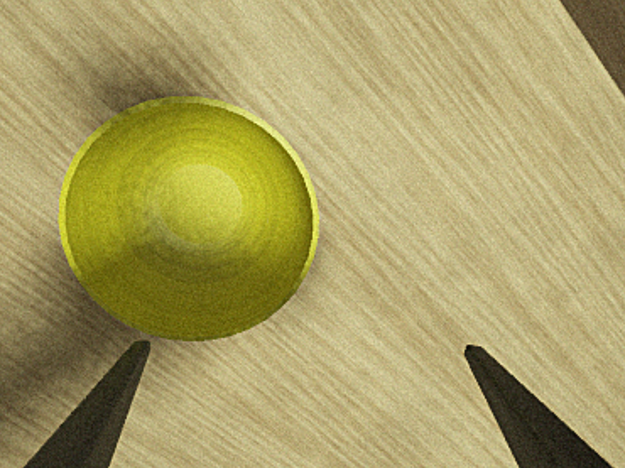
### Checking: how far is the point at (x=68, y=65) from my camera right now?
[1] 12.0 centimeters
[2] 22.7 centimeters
[2] 22.7 centimeters

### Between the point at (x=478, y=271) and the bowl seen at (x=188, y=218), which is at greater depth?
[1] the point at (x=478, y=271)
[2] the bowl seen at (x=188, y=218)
[1] the point at (x=478, y=271)

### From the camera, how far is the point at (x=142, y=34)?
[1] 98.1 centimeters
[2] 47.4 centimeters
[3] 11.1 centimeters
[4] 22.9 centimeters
[4] 22.9 centimeters

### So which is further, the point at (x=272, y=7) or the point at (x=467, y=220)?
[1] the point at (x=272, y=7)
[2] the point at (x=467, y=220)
[2] the point at (x=467, y=220)

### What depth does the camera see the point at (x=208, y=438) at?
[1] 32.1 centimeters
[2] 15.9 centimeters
[1] 32.1 centimeters

